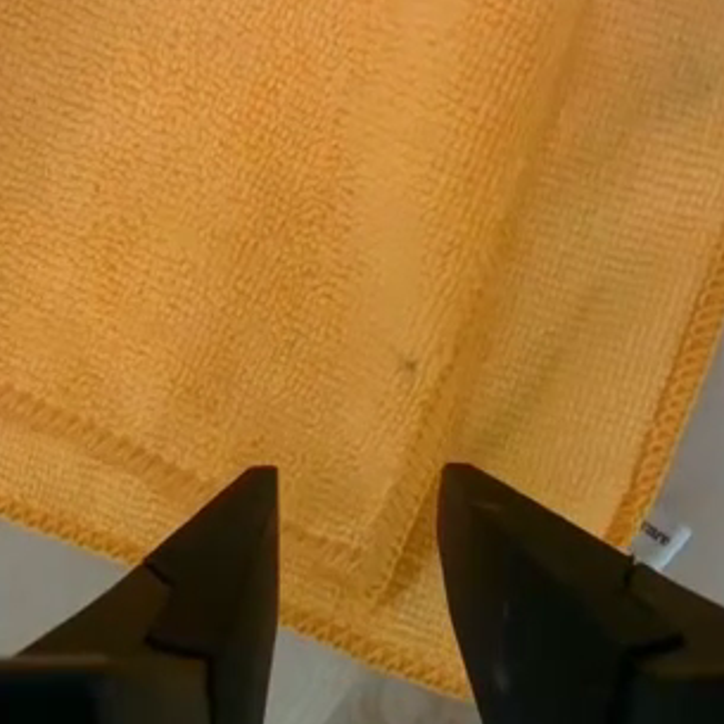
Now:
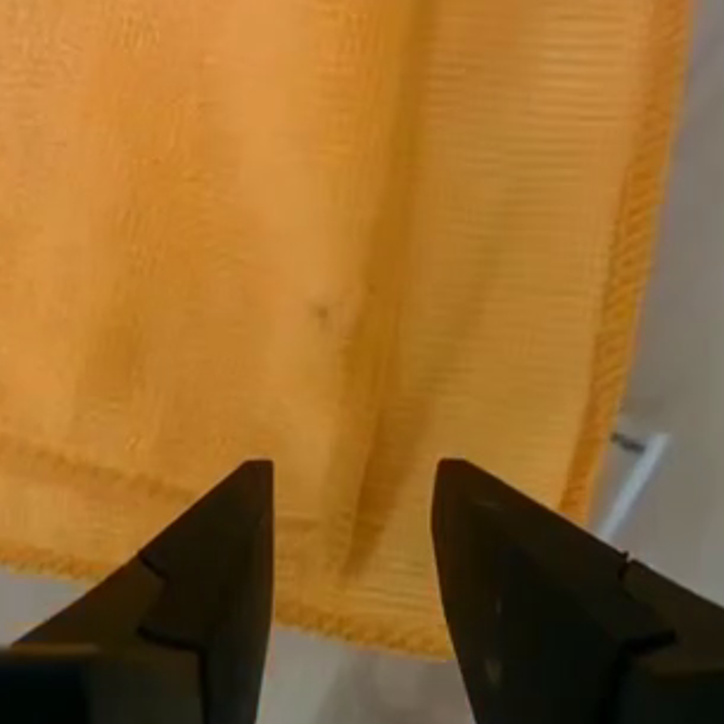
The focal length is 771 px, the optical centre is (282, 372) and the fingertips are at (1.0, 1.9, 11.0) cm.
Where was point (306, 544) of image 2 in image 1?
[352, 570]
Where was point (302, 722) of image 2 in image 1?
out of view
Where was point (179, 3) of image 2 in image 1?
[328, 62]
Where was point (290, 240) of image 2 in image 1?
[390, 294]
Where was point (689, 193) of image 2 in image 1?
out of view
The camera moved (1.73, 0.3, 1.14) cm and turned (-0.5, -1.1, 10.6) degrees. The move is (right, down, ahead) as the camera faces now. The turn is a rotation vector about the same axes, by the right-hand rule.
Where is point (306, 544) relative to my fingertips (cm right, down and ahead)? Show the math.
Same point in image 1: (352, 570)
Lens distortion: small
Without the rotation = (352, 570) rotated by (0.5, 1.1, -10.6) degrees = (401, 546)
Disparity in x = 401 - 306 = 95 px
Pixels from centre = 401 - 282 = 119 px
Depth = (focal length * move right - pixels from centre * move ahead) / disparity = (771 * 1.73 - 119 * 1.14) / 95 = (1333.83 - 135.66) / 95 = 1198.17 / 95 = 12.6 cm
Right of the camera = (x - centre x) * depth / focal length = (306 - 282) * 12.6 / 771 = 0.4 cm
Down from the camera = (y - centre y) * depth / focal length = (544 - 372) * 12.6 / 771 = 2.8 cm
From the fingertips = (right, down, depth) - fingertips = (0.4, 2.8, 12.6) - (1.0, 1.9, 11.0) = (-0.6, 0.9, 1.6) cm
Would closing now pinch that exact spot? maybe
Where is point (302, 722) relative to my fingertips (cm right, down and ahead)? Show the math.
Same point in image 1: out of view, so can't triangulate
Depth: about 14.0 cm
Right of the camera = (x - centre x) * depth / focal length = (302 - 282) * 14.0 / 771 = 0.4 cm
Down from the camera = (y - centre y) * depth / focal length = (722 - 372) * 14.0 / 771 = 6.4 cm
From the fingertips = (right, down, depth) - fingertips = (0.4, 6.4, 14.0) - (1.0, 1.9, 11.0) = (-0.6, 4.5, 3.0) cm
Would closing now pinch that exact spot? no
